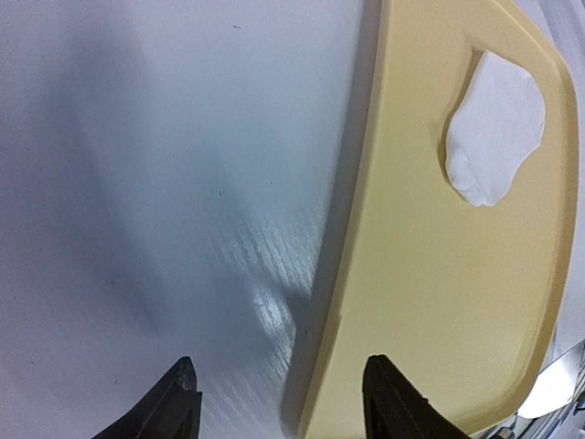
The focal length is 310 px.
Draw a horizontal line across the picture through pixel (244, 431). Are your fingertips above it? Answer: Yes.
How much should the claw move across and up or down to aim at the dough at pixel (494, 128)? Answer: 11.9 cm to the right and 6.8 cm up in the end effector's frame.
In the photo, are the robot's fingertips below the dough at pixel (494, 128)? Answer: Yes.
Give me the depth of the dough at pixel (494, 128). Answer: About 14.6 cm from the camera.
